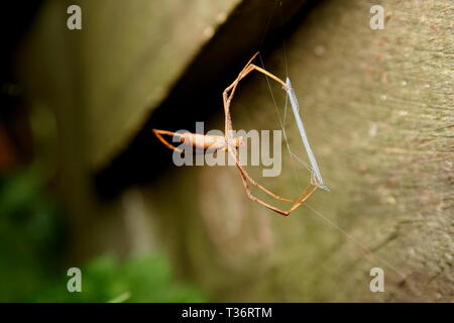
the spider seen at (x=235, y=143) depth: 7.6 in.
